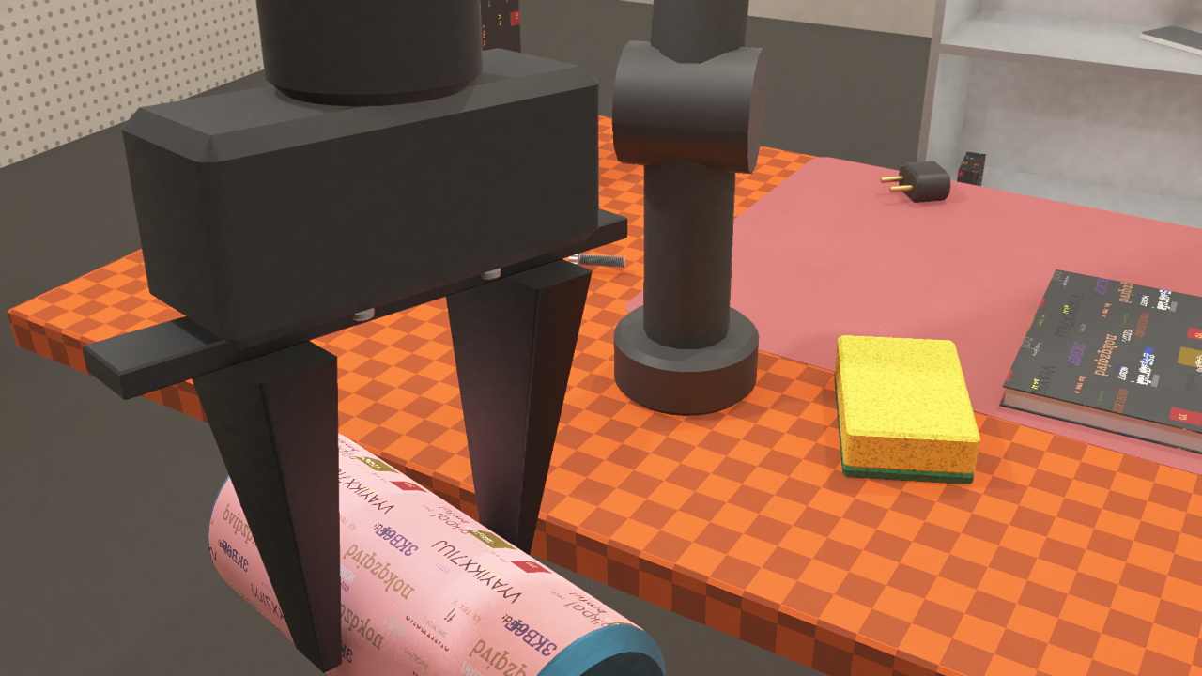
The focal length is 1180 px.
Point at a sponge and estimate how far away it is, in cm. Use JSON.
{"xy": [903, 410], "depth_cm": 60.4}
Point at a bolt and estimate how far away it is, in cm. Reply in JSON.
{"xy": [598, 260], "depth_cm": 80.5}
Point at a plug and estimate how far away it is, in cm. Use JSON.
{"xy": [921, 181], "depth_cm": 89.4}
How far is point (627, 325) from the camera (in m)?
0.675
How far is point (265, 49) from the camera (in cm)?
23.4
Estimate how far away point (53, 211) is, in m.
2.577
